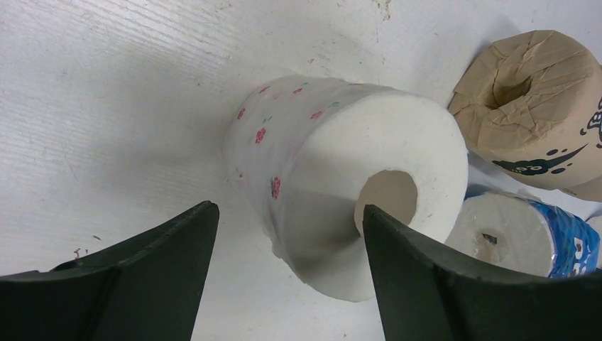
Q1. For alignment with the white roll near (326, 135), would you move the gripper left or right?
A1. right

